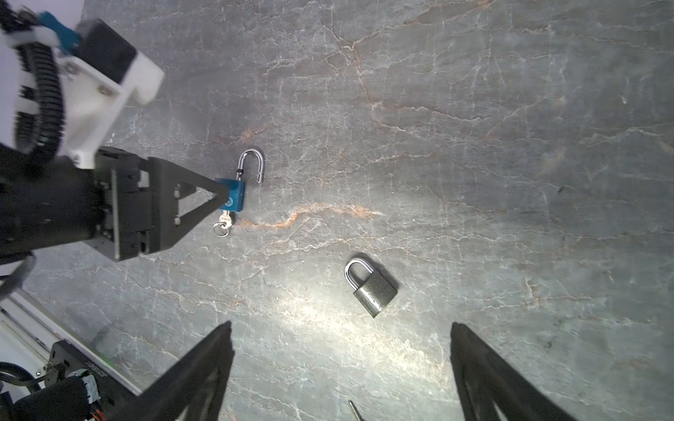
Scanning the gripper right-to-left across the camera view, does it line up with the silver shackle at (253, 151) after or before crossing where it is now?
after
If a robot asked for the item further right, in the camera's view, chose wrongly, which did it take, the silver shackle at (253, 151) or the dark padlock at (375, 293)?
the silver shackle
